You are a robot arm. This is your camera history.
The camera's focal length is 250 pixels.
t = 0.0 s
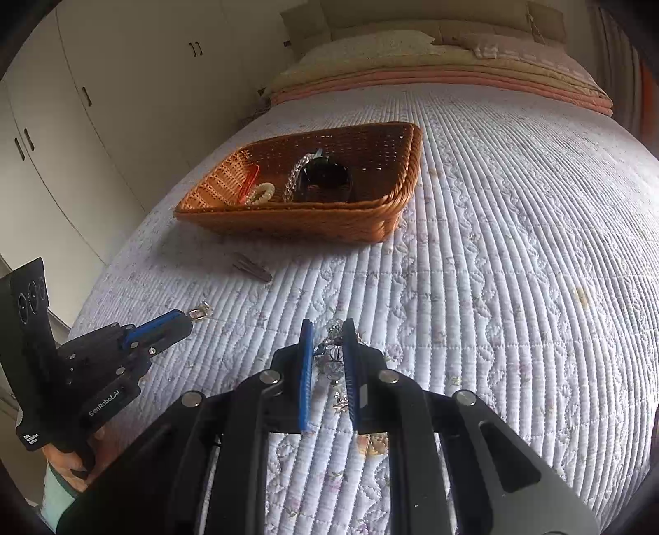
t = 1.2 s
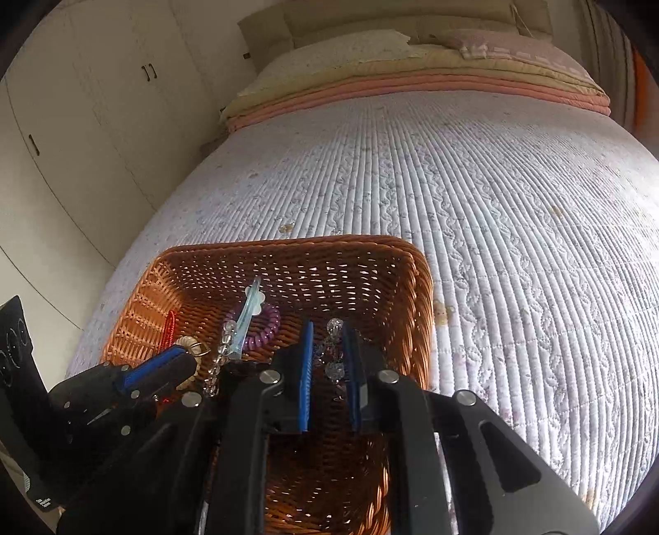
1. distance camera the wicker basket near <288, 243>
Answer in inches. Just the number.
7.6
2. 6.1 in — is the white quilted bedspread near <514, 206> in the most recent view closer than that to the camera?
No.
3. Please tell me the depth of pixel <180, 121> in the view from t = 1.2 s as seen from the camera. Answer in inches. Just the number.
48.3
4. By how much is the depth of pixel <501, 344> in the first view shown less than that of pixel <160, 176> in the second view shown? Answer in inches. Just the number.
40.2
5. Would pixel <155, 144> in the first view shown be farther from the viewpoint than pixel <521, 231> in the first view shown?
Yes.
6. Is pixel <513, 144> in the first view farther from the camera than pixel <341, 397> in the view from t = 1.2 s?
Yes.
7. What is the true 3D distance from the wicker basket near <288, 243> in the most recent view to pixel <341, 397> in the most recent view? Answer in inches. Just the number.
4.8
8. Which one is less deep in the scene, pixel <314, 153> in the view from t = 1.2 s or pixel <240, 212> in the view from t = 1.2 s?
pixel <240, 212> in the view from t = 1.2 s
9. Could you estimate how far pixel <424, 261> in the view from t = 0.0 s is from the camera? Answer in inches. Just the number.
8.2
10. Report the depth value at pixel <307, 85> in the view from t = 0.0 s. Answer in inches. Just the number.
36.5
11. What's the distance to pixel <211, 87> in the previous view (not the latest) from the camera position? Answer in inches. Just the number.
49.8
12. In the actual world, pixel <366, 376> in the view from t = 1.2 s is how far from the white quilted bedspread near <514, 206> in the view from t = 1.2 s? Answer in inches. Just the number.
11.3
